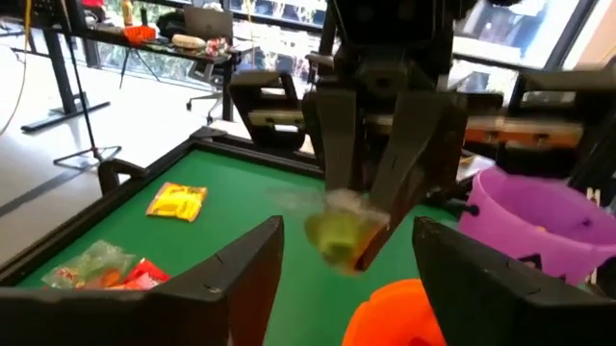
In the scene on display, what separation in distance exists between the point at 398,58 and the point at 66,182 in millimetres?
2244

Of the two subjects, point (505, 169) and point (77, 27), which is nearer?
point (505, 169)

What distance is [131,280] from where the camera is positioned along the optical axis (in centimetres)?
34.8

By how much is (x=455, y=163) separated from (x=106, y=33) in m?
2.221

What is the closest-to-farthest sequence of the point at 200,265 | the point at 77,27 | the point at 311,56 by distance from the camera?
the point at 200,265
the point at 311,56
the point at 77,27

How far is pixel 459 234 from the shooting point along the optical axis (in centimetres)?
8.6

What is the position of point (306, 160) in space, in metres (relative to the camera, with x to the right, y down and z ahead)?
(-0.009, -0.031, 0.657)

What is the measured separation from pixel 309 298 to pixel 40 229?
172.0 cm

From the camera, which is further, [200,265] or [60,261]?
[60,261]

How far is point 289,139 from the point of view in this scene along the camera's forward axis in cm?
21.3

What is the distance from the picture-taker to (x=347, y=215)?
117 millimetres

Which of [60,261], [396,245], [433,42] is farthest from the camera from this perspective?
[396,245]

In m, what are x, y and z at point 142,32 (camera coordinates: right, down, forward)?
(-1.005, -0.861, 1.847)

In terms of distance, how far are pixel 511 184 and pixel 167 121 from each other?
279.2 centimetres

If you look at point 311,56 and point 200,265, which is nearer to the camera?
point 200,265

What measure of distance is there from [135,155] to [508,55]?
352.3cm

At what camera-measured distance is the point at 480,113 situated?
15.0 cm

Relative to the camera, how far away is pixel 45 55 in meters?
3.008

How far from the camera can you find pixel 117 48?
3297 mm

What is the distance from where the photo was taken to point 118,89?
10.374ft

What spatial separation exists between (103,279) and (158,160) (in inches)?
10.42

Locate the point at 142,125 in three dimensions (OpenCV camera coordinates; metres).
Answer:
(-1.410, -0.424, 2.602)

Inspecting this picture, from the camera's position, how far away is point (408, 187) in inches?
5.46
